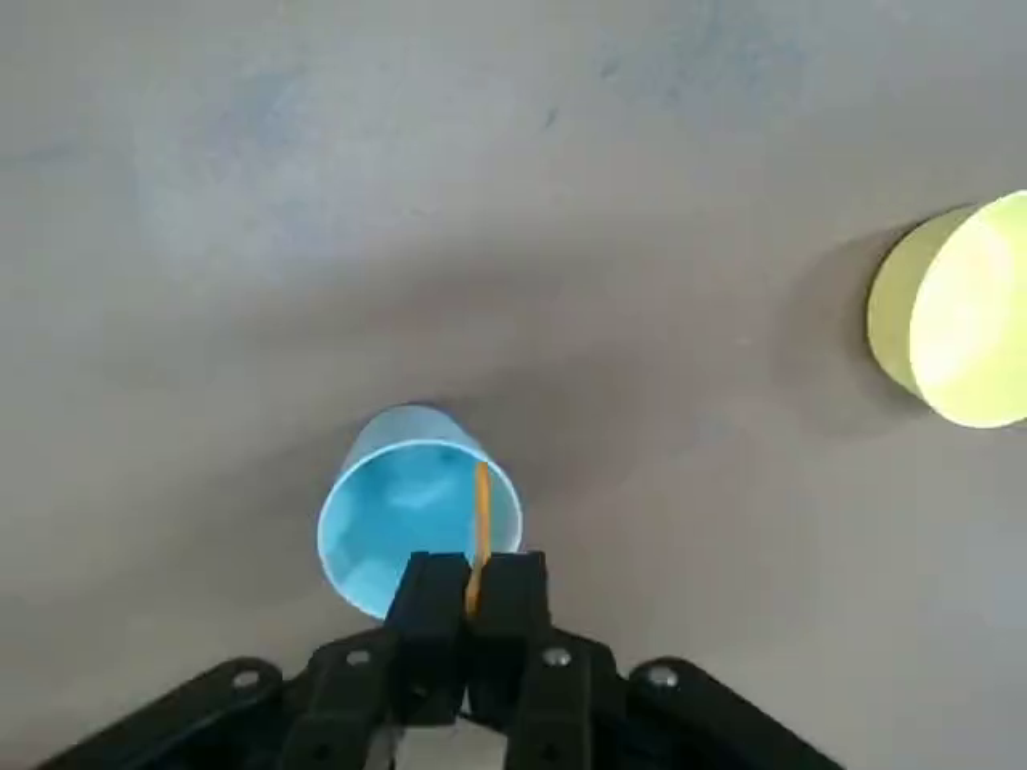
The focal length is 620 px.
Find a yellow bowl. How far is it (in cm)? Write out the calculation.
Location: (947, 308)
Endpoints: (946, 214), (946, 417)
Span in pixels = 417 - 214 = 203 px
True span ~ 10.3 cm
Depth = focal length * true span / span in pixels = 620 * 10.3 / 203 = 31.5 cm
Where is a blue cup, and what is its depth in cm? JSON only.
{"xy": [401, 498], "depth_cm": 30.5}
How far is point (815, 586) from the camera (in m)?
0.38
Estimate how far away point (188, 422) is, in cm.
28.4
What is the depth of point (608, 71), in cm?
28.0
